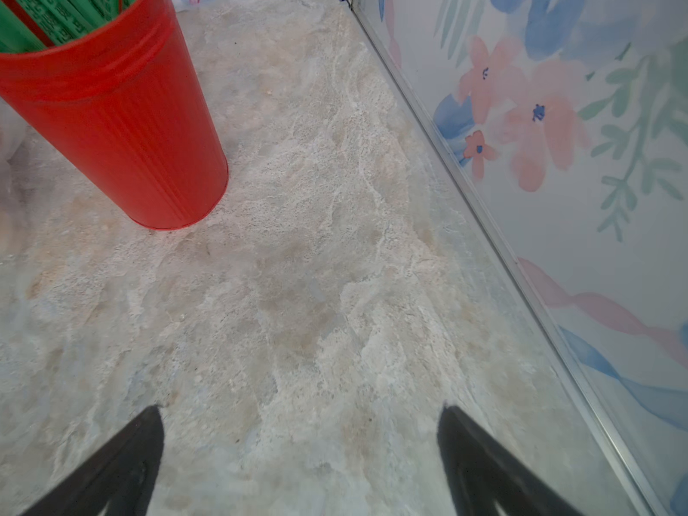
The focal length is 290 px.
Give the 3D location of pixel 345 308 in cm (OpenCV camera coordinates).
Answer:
(0.0, 3.9, 24.5)

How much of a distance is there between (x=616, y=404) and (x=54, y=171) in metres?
0.554

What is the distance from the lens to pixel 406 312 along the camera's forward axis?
0.824ft

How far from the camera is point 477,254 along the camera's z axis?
277 mm

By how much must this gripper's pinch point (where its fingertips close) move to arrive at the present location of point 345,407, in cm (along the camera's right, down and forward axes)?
(1.2, 5.5, 12.5)

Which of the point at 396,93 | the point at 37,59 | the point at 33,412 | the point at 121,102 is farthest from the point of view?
the point at 396,93

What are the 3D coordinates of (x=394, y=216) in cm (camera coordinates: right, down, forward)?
(4.5, -3.7, 28.1)

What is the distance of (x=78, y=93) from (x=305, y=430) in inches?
9.12

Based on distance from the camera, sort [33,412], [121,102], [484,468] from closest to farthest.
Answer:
1. [484,468]
2. [121,102]
3. [33,412]

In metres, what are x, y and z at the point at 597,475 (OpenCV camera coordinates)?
(0.180, 0.146, 0.234)

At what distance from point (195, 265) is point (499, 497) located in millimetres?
238

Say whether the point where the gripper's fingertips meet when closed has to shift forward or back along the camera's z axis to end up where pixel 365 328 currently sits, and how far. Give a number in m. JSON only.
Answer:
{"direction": "forward", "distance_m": 0.147}

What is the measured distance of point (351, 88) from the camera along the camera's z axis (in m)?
0.326

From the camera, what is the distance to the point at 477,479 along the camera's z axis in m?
0.081

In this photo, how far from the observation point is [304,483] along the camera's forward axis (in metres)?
0.199

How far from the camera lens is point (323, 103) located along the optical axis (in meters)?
0.314

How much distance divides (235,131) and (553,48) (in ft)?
0.893

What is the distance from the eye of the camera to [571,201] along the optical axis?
0.261 metres

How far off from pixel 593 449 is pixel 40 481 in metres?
0.395

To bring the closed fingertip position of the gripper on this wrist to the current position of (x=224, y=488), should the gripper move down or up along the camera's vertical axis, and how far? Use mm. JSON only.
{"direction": "down", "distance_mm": 98}

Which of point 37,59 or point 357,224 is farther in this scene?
point 357,224

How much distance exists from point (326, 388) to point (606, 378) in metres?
0.248

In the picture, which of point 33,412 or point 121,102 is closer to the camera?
point 121,102

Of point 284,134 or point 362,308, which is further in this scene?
point 284,134

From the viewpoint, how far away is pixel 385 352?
238 millimetres

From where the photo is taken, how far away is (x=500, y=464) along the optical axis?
0.073 metres

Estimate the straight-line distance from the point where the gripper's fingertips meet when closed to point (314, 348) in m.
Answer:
0.137
